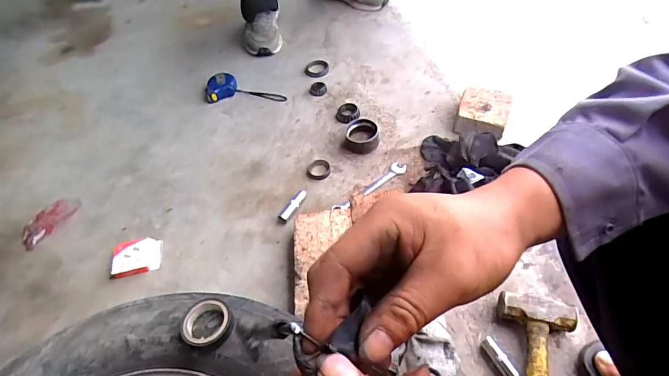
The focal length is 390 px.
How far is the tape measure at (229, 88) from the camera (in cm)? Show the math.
Edge pixels: (205, 99), (286, 97)
Actual size ≈ 21.6 cm
Size in the image = √((286 - 205)² + (99 - 97)²) = 81 px
Depth = focal length × actual size / size in the image = 390 × 21.6 / 81 = 104.0 cm
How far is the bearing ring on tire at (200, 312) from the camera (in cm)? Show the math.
Edge pixels: (182, 322), (230, 322)
Actual size ≈ 5.7 cm
Size in the image = 230 - 182 = 48 px
Depth = focal length × actual size / size in the image = 390 × 5.7 / 48 = 46.3 cm
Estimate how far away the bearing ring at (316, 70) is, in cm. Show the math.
Edge pixels: (304, 68), (329, 68)
Actual size ≈ 6.9 cm
Size in the image = 329 - 304 = 25 px
Depth = focal length × actual size / size in the image = 390 × 6.9 / 25 = 107.6 cm
